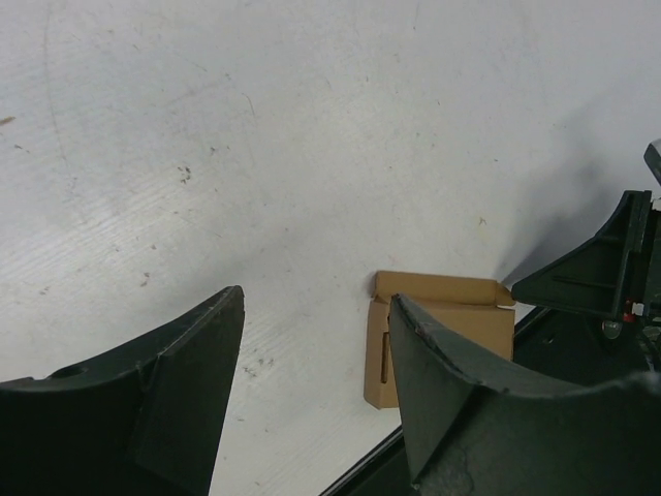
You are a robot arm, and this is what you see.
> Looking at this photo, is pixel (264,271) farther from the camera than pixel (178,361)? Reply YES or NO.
YES
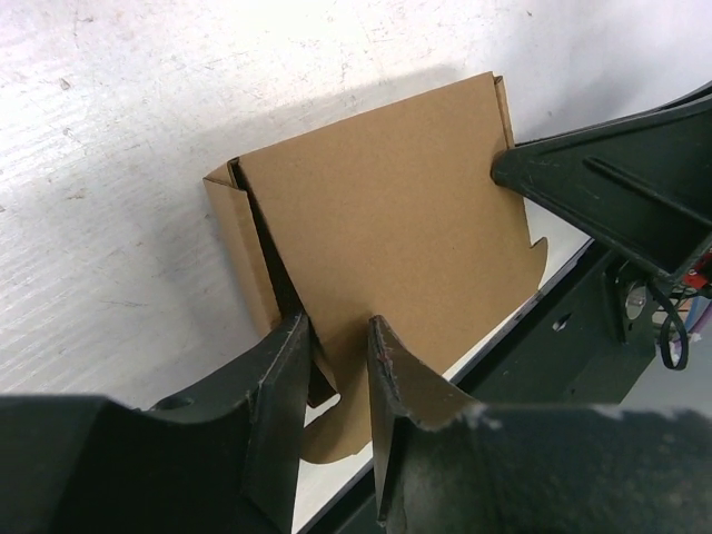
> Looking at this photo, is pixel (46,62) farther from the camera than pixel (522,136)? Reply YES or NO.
NO
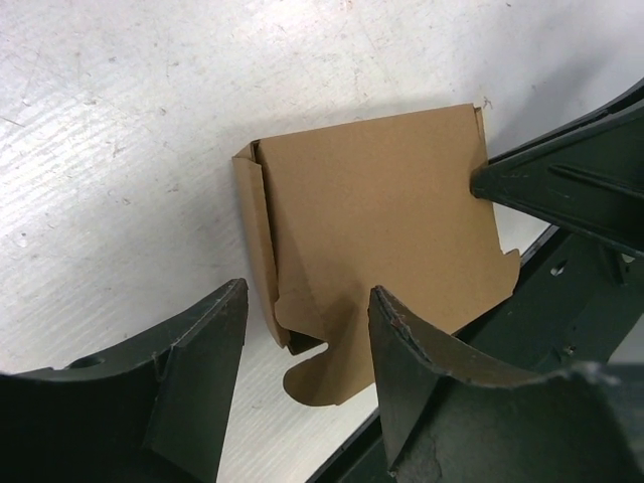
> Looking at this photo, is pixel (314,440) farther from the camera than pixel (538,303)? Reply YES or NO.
NO
